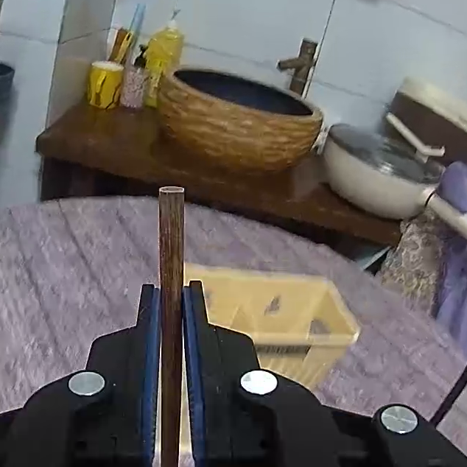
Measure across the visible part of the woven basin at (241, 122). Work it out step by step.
Physical span ≈ 33.6 cm
Edge pixels: (158, 99), (311, 146)
Span in pixels = √((311 − 158)² + (146 − 99)²) = 160 px
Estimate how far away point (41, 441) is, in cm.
6.1
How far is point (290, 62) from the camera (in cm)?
108.0
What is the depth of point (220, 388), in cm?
7.8
